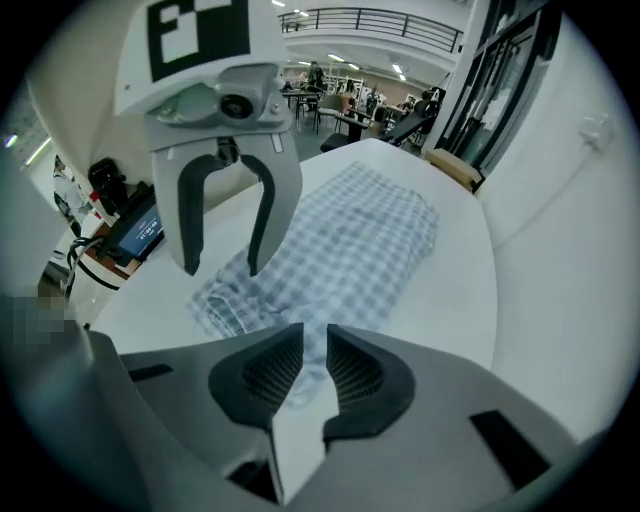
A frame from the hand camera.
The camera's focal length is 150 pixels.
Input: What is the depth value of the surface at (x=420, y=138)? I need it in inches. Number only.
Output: 106.7
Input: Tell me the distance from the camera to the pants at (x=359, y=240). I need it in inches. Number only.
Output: 9.2
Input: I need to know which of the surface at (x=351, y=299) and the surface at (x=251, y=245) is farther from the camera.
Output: surface at (x=351, y=299)
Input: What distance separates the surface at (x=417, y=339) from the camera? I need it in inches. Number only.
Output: 6.6
